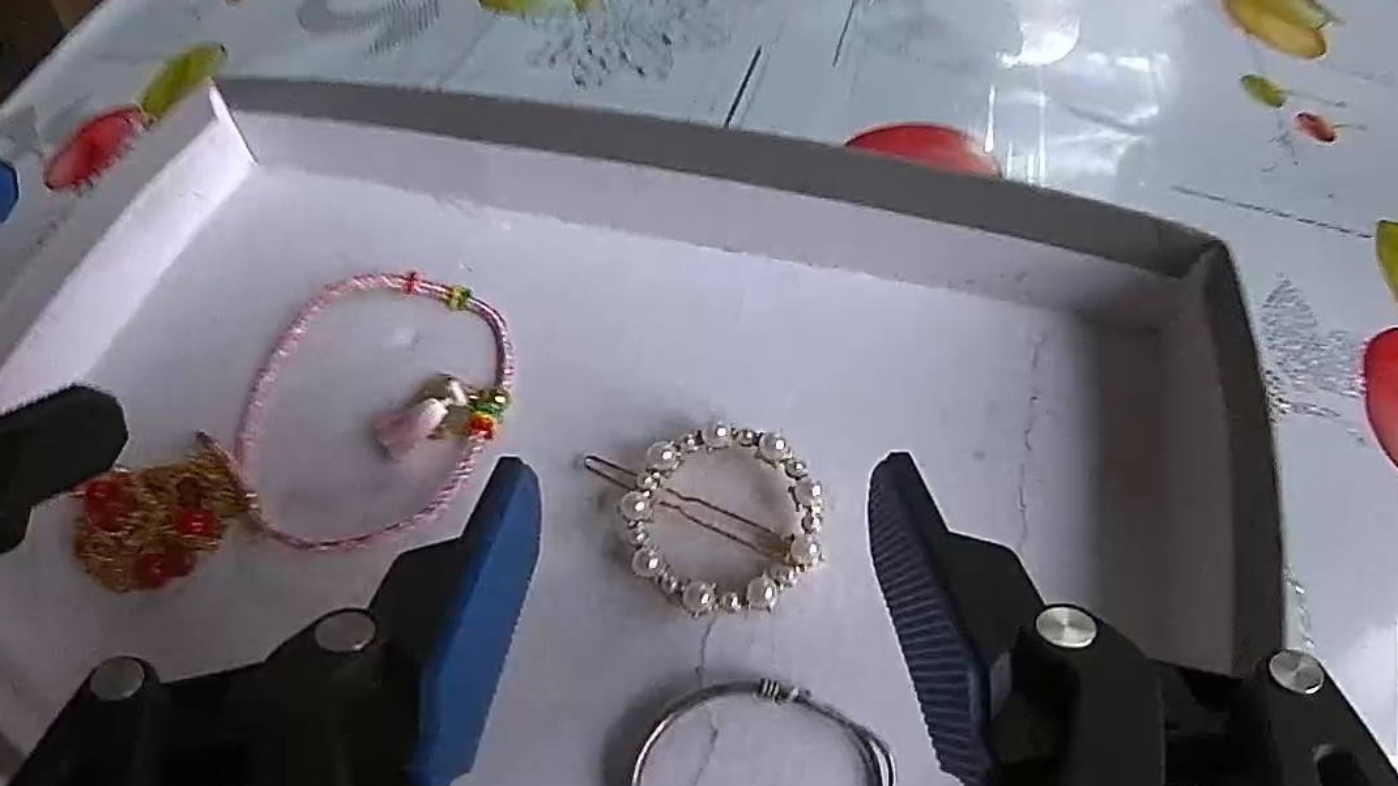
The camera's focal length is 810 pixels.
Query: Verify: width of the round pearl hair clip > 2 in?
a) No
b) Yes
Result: a)
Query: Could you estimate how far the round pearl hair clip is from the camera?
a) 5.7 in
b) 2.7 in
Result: a)
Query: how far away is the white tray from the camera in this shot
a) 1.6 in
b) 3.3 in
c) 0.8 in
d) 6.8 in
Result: d)
